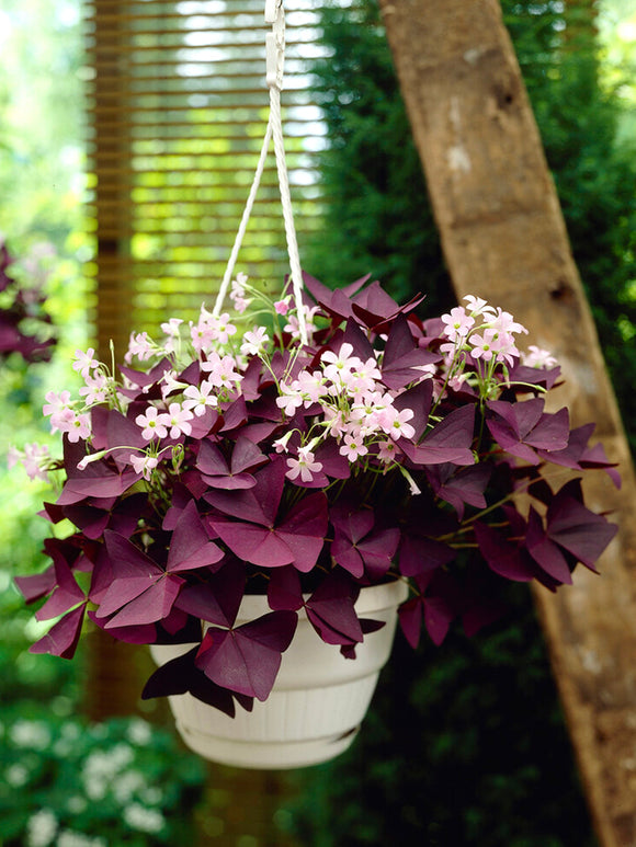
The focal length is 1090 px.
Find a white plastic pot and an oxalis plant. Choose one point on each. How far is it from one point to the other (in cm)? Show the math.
White plastic pot: at (297, 695), depth: about 92.1 cm
Oxalis plant: at (310, 480), depth: about 81.5 cm
Offset across the image: about 18.8 cm
Depth offset = 92.1 - 81.5 = 10.6 cm
Distance = sqrt(offset across the image^2 + depth offset^2) = sqrt(18.8^2 + 10.6^2) = 21.6 cm
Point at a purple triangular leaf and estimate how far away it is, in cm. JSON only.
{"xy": [248, 653], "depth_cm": 80.2}
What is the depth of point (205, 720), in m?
0.934
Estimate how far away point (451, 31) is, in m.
1.230
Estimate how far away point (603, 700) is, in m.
1.210
